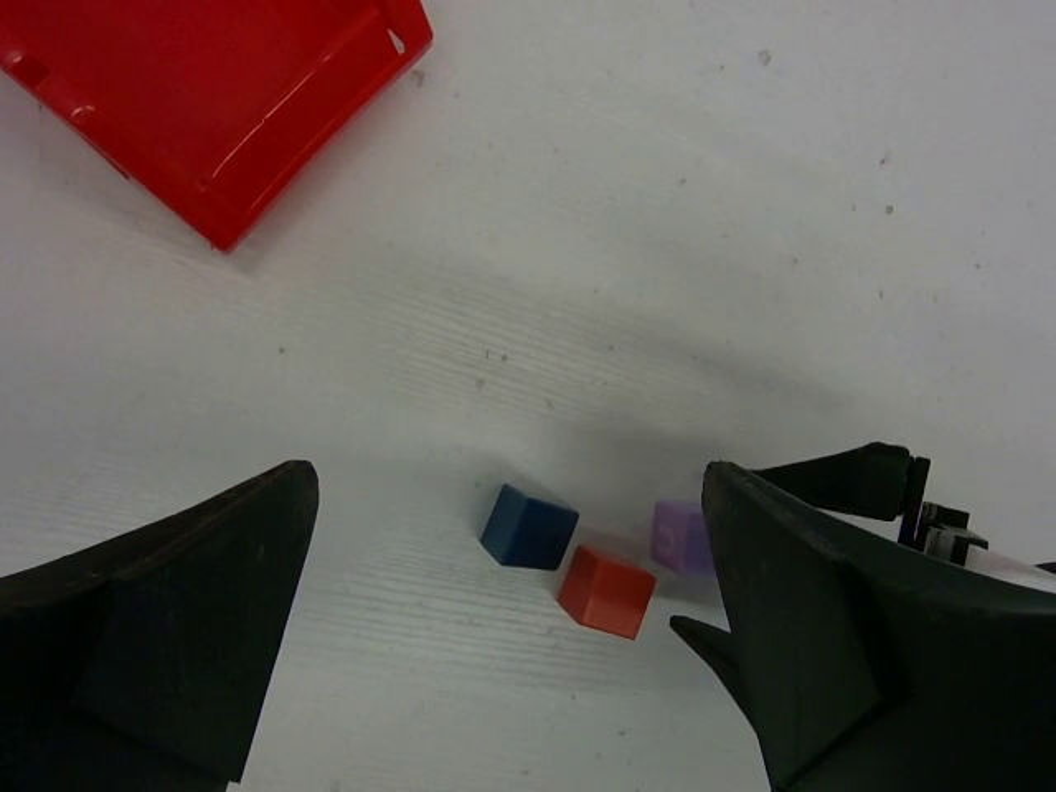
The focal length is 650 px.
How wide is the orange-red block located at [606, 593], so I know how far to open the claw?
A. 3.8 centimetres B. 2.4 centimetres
A. 3.8 centimetres
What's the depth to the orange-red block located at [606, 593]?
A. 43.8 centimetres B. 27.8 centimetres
B. 27.8 centimetres
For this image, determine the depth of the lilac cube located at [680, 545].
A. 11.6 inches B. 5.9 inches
A. 11.6 inches
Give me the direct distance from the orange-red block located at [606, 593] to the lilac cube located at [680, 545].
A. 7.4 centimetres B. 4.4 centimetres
B. 4.4 centimetres
